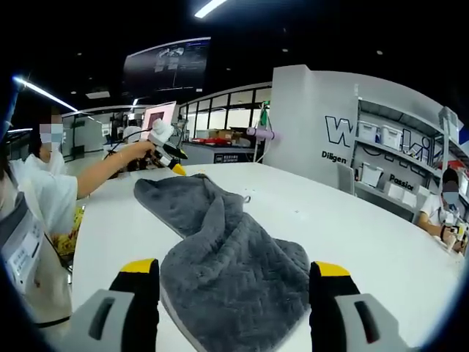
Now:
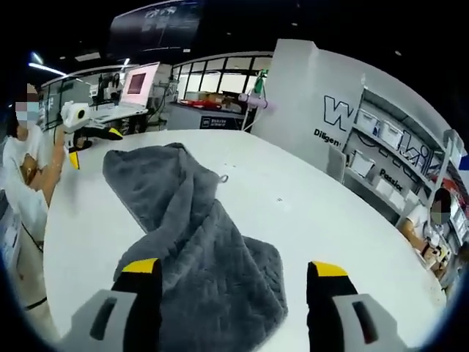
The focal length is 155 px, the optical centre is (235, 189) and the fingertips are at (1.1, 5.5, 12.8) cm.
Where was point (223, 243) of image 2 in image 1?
[255, 242]
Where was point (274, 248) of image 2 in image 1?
[299, 245]
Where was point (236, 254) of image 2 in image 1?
[267, 248]
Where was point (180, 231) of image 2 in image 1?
[218, 234]
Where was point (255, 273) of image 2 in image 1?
[286, 260]
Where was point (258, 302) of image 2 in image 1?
[291, 281]
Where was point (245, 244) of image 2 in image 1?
[274, 241]
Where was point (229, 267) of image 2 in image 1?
[262, 258]
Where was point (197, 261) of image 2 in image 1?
[235, 255]
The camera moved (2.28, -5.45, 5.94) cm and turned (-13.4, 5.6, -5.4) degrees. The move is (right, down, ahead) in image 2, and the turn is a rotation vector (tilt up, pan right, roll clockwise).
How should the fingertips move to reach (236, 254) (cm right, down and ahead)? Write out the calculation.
In image 1: (267, 248)
Lens distortion: small
With the camera's turn undone = (267, 248) rotated by (13.4, -5.6, 5.4) degrees = (246, 211)
Disparity in y = 211 - 254 = -43 px
Pixels from centre = 211 - 189 = 22 px
Depth = (focal length × move down - pixels from centre × move ahead) / disparity = (155 × (-5.45) - 22 × 5.94) / (-43) = (-844.75 - 130.68) / (-43) = -975.43 / (-43) = 22.7 cm
Right of the camera ≈ 0.2 cm
Down from the camera ≈ 10.2 cm
Offset = (right, down, depth) - fingertips = (0.2, 10.2, 22.7) - (1.1, 5.5, 12.8) = (-0.9, 4.7, 9.9) cm
Between the fingers? no
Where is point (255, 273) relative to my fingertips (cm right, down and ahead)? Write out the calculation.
In image 1: (286, 260)
Lens distortion: noticeable, but triangulation still works here
With the camera's turn undone = (286, 260) rotated by (13.4, -5.6, 5.4) degrees = (262, 222)
Disparity in y = 222 - 273 = -51 px
Pixels from centre = 222 - 189 = 33 px
Depth = (focal length × move down - pixels from centre × move ahead) / disparity = (155 × (-5.45) - 33 × 5.94) / (-51) = (-844.75 - 196.02) / (-51) = -1040.77 / (-51) = 20.4 cm
Right of the camera ≈ 3.0 cm
Down from the camera ≈ 12.4 cm
Offset = (right, down, depth) - fingertips = (3.0, 12.4, 20.4) - (1.1, 5.5, 12.8) = (1.9, 6.9, 7.6) cm
Between the fingers? no
